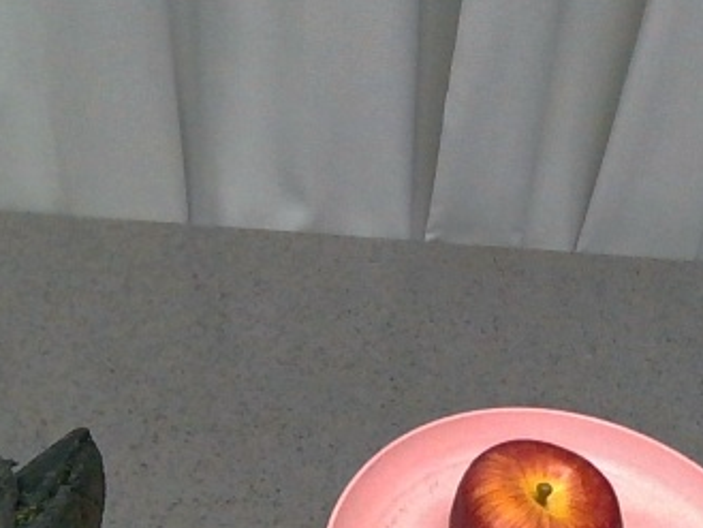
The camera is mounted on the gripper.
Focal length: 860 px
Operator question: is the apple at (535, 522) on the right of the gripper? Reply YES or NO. YES
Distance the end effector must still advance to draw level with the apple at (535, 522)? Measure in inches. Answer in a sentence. Counting only the direction the gripper points, the apple at (535, 522) is ahead of the jaw tips by 7.4 in.
